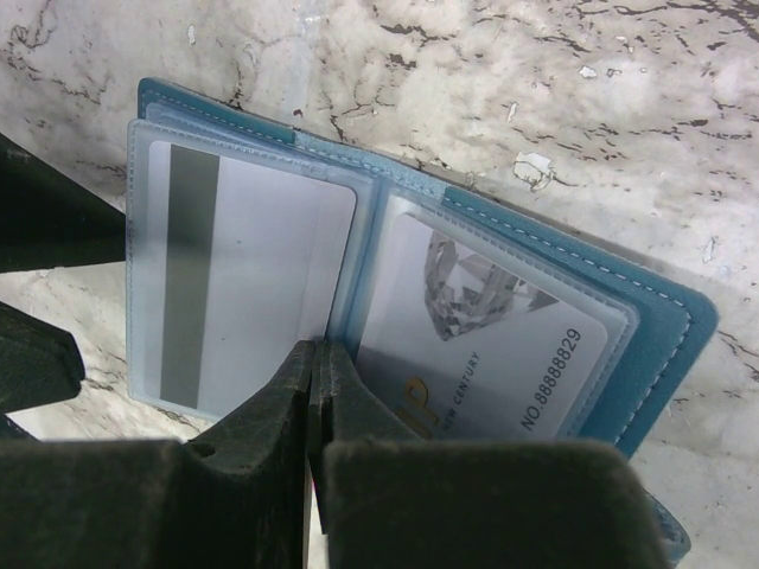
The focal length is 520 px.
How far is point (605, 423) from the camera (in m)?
0.116
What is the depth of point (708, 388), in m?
0.111
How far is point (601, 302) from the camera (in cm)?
10.1
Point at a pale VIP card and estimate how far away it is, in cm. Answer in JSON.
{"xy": [480, 352], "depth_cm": 11.3}
